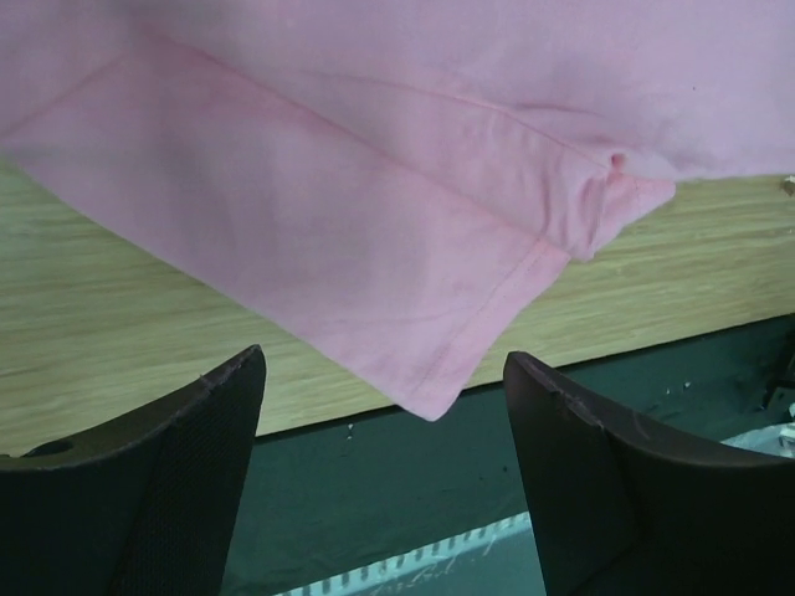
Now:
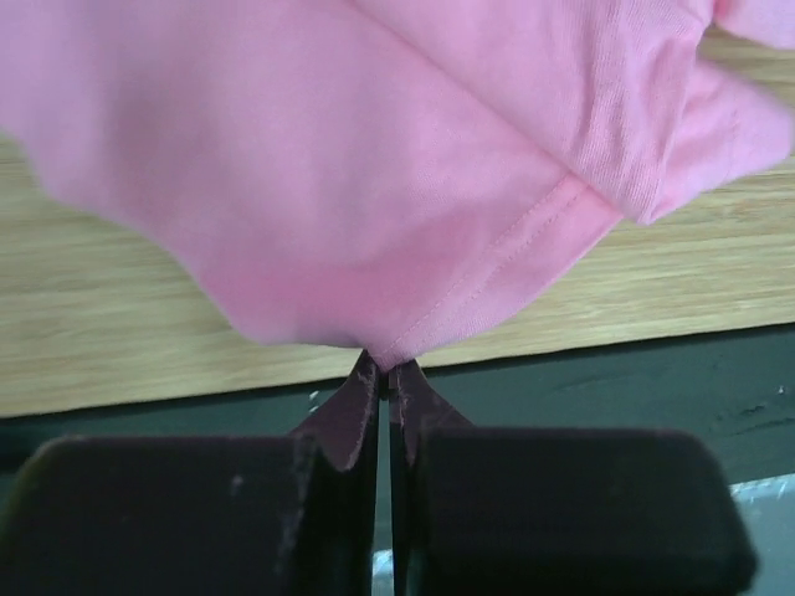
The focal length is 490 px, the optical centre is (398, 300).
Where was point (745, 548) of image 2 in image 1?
on the gripper
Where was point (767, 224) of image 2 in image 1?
[644, 277]
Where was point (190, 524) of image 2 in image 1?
on the gripper
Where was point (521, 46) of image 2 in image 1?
[493, 182]
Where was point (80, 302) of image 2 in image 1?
[193, 368]
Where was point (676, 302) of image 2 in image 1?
[594, 334]
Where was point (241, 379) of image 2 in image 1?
[299, 418]
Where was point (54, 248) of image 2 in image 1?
[183, 330]
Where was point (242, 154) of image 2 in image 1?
[321, 257]
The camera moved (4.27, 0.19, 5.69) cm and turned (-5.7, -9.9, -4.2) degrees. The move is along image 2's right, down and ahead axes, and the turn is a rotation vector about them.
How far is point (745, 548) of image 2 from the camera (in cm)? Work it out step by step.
In image 1: it moves with the camera, so can't triangulate
Estimated depth ≈ 3.0 cm
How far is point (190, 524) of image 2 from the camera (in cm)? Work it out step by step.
In image 1: it moves with the camera, so can't triangulate
Estimated depth ≈ 3.0 cm
